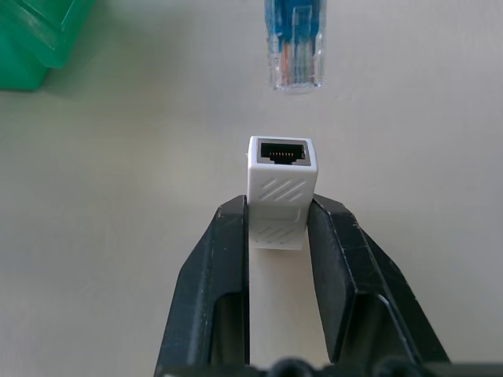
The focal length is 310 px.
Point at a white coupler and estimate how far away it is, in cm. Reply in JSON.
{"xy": [280, 180], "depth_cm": 8.7}
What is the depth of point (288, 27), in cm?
7.1
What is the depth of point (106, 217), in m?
0.114
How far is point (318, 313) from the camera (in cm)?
9.3
